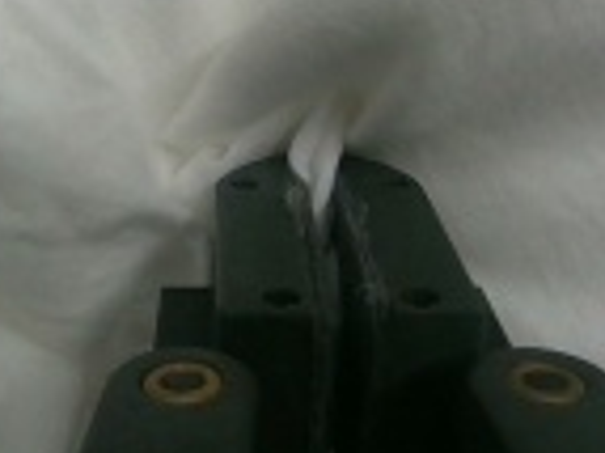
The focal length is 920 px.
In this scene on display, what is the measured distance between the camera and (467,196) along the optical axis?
5.32 inches

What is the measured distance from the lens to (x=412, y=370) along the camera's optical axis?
82mm

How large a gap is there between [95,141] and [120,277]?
1.9 cm

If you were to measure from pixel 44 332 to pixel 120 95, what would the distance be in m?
0.036

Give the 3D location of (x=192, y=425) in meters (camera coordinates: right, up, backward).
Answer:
(-0.008, -0.015, -0.070)

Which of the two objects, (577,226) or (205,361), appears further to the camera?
(577,226)

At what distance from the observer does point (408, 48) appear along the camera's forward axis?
0.419ft

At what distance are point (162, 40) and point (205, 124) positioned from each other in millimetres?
16

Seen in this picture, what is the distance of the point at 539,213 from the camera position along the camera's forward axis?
5.20 inches

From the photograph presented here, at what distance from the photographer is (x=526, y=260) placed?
0.132m

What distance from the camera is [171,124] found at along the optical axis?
134mm

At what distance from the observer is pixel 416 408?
8.3 cm

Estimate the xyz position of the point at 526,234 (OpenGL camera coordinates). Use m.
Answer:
(0.031, -0.001, -0.132)

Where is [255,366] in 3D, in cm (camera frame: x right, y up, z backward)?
(-0.4, -1.3, -8.3)

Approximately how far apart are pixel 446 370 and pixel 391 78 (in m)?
0.058

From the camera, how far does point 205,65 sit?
13.5 centimetres

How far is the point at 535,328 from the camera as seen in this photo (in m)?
0.130

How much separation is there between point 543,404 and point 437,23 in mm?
67

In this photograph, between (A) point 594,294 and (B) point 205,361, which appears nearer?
(B) point 205,361

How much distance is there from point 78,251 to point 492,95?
6.2cm

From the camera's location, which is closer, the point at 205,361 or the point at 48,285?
the point at 205,361
